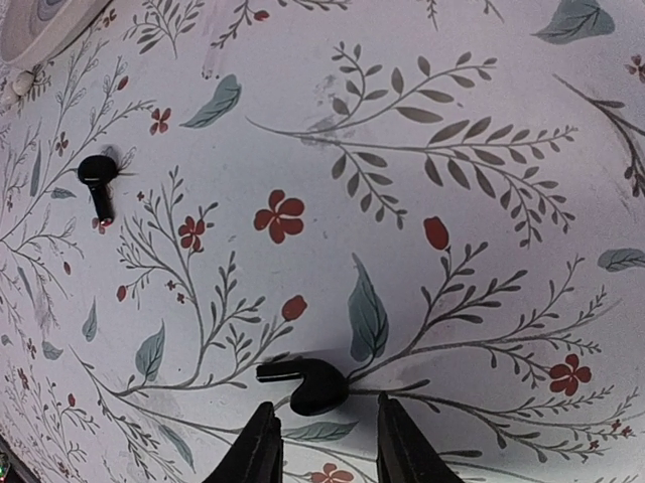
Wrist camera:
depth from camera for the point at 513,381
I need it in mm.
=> 86
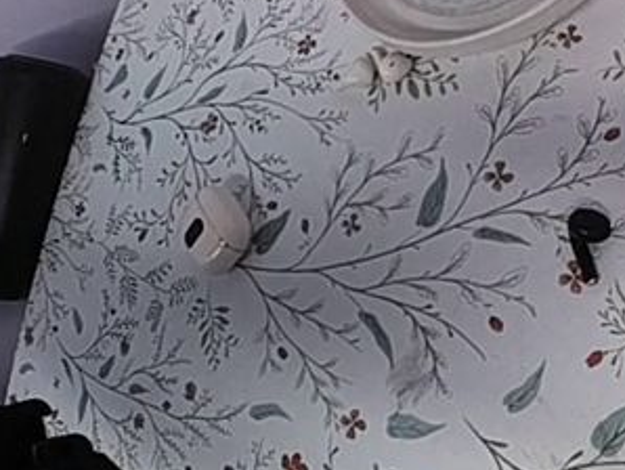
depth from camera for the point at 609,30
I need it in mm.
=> 302
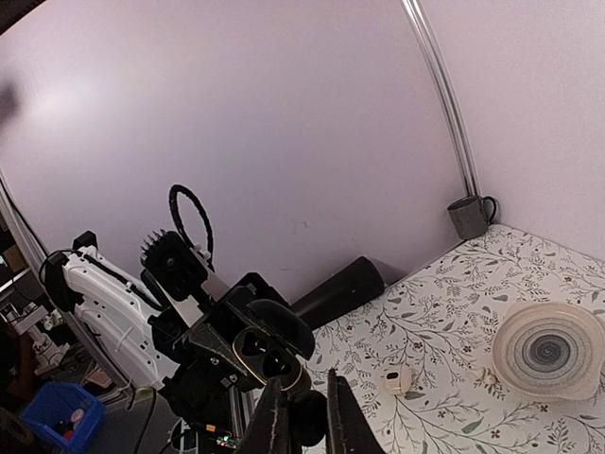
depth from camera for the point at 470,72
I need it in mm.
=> 593
